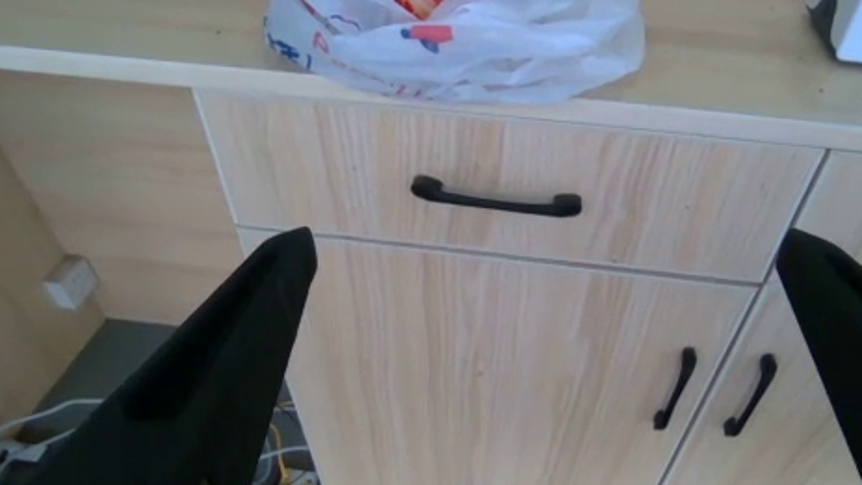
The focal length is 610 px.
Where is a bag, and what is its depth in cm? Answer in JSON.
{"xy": [530, 38], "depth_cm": 36.3}
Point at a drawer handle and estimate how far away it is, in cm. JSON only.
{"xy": [563, 207], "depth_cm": 45.9}
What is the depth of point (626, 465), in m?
0.73
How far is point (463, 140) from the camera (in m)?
0.44
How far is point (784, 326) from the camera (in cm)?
53.8
